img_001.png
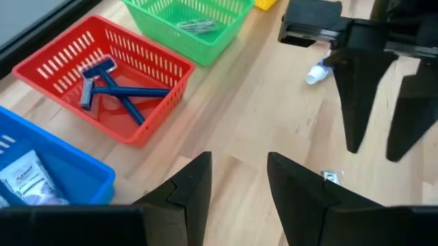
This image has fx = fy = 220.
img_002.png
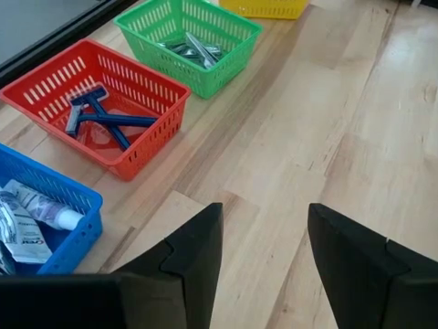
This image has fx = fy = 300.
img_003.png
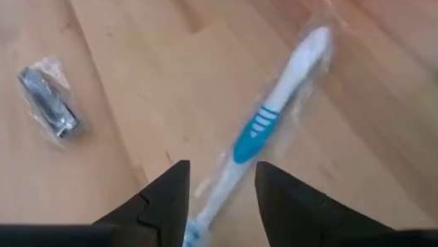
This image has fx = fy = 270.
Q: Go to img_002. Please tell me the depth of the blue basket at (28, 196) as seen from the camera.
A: Around 11.0 inches.
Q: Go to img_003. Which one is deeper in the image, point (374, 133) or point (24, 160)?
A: That's point (24, 160).
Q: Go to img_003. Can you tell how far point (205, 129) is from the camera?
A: I'd estimate 6.1 inches.
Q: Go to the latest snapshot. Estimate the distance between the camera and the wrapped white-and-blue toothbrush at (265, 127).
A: Around 5.4 inches.
